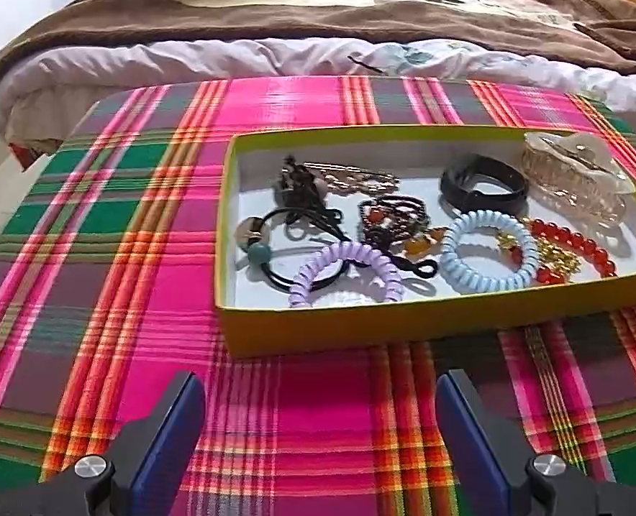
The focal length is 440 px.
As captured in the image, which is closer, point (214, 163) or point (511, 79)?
point (214, 163)

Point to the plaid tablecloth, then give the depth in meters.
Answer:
[98,305], 0.217 meters

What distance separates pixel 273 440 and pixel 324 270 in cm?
9.7

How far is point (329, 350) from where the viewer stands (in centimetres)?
19.8

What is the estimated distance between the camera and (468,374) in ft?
0.624

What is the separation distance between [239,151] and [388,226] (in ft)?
0.369

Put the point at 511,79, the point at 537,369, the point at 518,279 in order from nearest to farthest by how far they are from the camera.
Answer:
the point at 537,369, the point at 518,279, the point at 511,79

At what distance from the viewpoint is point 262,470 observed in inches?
6.23

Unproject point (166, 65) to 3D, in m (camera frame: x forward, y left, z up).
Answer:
(0.652, 0.251, 0.318)

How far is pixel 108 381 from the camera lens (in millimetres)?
184

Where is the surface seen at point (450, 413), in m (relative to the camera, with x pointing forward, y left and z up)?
(0.102, -0.033, -0.039)

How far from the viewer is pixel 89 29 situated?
65.7 centimetres

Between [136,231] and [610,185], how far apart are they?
30.6 cm

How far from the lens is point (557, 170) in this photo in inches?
10.66

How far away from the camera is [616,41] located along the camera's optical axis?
35.65 inches

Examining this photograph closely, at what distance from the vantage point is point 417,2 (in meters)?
0.922

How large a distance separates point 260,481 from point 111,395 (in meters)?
0.079

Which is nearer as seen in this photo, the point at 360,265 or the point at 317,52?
the point at 360,265
